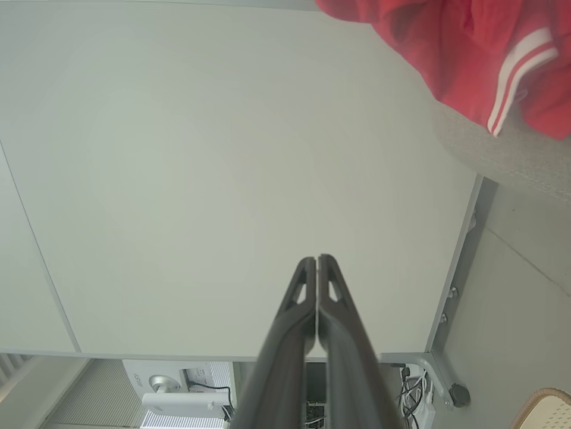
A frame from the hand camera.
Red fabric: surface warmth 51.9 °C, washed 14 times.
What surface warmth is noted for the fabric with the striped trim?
51.9 °C
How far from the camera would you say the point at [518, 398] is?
58.8 centimetres
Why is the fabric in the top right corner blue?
It's red, not blue.
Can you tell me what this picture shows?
A gripper points toward a large pale panel on a wheeled metal frame, with red fabric on a grey surface at the upper right and cables and equipment at the bottom.
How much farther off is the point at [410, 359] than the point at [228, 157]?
19.4 centimetres
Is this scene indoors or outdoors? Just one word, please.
Indoors
